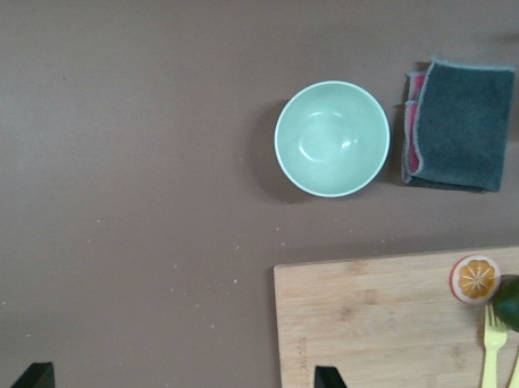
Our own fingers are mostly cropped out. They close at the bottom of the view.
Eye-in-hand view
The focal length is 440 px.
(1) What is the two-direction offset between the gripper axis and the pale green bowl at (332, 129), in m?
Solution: Right: 0.143 metres / up: 0.118 metres.
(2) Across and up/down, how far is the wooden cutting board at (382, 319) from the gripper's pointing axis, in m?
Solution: Right: 0.210 metres / down: 0.104 metres.
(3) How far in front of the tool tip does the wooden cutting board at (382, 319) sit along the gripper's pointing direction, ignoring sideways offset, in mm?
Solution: 346 millimetres.
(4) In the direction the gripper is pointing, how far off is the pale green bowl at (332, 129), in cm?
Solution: 34.6 centimetres.
